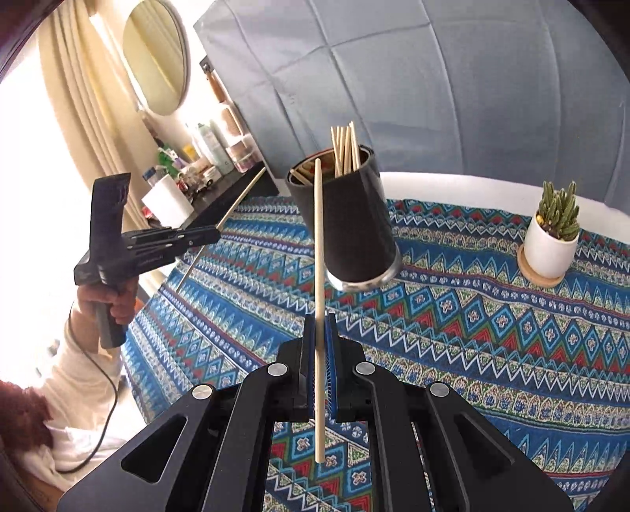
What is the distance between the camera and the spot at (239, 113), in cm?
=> 61 cm
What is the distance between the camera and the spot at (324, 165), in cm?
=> 30 cm
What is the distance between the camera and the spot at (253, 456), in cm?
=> 4 cm
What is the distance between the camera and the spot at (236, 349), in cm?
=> 33 cm
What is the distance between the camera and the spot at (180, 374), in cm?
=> 33 cm
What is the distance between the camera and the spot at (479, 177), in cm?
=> 38 cm
